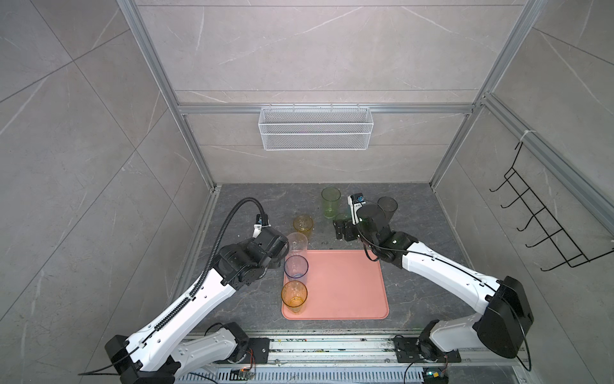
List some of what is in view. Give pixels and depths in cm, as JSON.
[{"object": "tall yellow plastic cup", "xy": [295, 295], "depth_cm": 83.7}, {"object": "dark grey plastic cup", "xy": [387, 208], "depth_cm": 94.2}]
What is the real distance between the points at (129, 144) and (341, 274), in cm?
83.9
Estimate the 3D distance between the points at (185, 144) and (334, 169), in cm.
70.6
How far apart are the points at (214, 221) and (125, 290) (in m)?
0.433
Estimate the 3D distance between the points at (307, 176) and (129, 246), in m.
0.795
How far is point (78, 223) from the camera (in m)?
0.562
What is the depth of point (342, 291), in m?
0.873
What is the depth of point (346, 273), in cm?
91.6
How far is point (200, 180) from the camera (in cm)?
119.3
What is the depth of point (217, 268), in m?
0.458
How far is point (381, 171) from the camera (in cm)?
122.1
